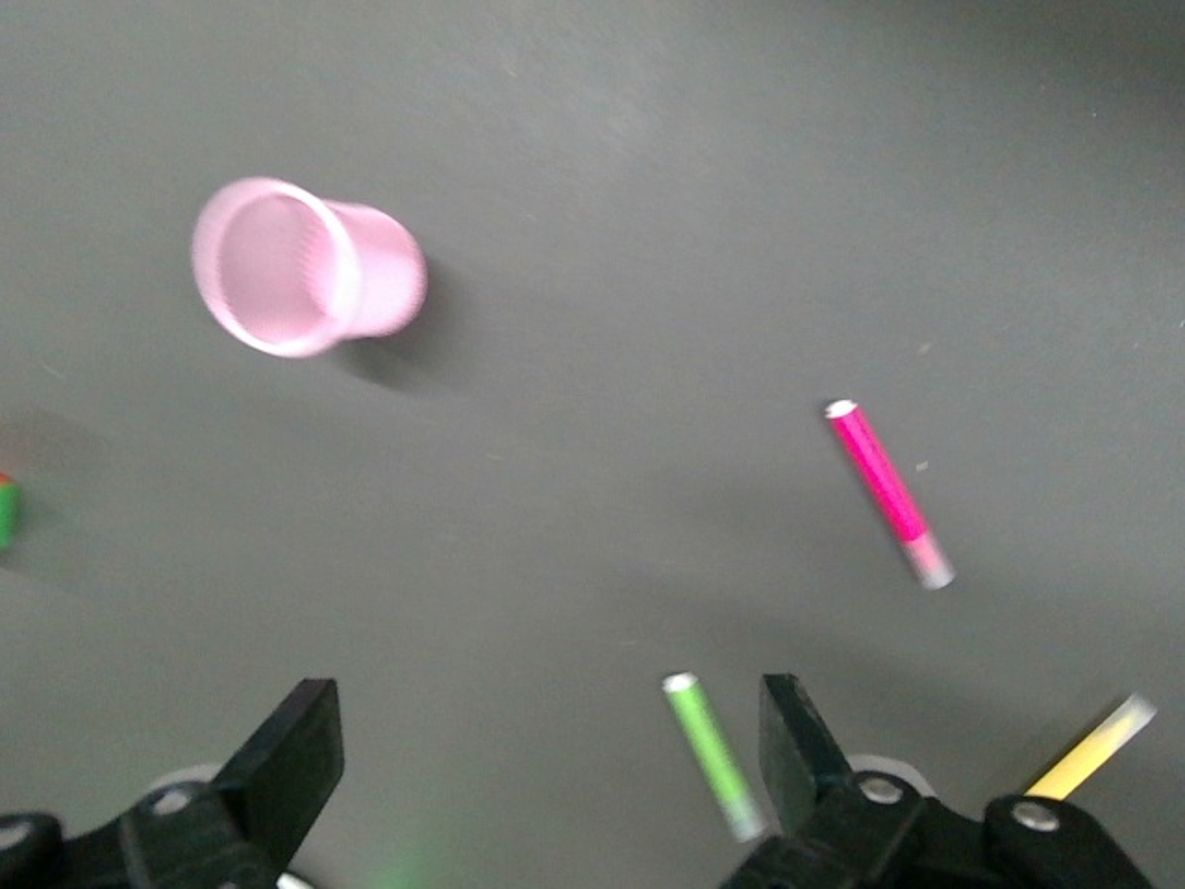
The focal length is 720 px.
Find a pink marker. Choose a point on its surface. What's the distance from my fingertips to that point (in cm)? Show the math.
Where the fingertips would meet: pixel (553, 723), depth ≈ 16.4 cm
Pink marker: pixel (845, 415), depth ≈ 42.8 cm
Forward = object depth - fingertip depth = 42.8 - 16.4 = 26.4 cm
Right of the fingertips ≈ 15.8 cm
Down from the fingertips ≈ -8.4 cm
Total distance = √(forward² + right² + down²) = √(26.4² + 15.8² + (-8.4)²) = 31.9 cm
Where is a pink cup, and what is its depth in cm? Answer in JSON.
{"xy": [302, 273], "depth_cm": 45.8}
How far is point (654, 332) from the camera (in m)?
0.44
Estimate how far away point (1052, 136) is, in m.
0.38
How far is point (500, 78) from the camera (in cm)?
42.5
